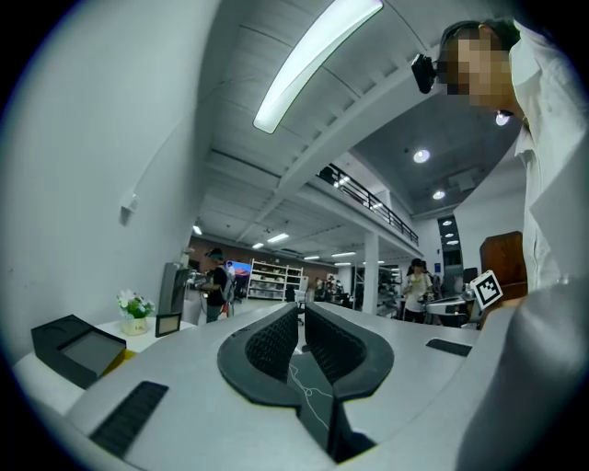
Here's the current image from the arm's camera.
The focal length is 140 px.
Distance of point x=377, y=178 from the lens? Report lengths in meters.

Around 4.44m

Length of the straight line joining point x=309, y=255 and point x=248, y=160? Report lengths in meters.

Around 3.97m

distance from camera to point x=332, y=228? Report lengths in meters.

Around 3.78m

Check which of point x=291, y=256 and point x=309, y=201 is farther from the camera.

Point x=291, y=256

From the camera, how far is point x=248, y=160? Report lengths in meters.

Around 1.78m

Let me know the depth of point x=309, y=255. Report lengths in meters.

Around 5.12m

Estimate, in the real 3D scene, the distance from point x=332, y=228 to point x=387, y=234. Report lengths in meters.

Around 1.62m

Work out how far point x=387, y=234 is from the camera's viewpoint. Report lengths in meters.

Around 3.58m

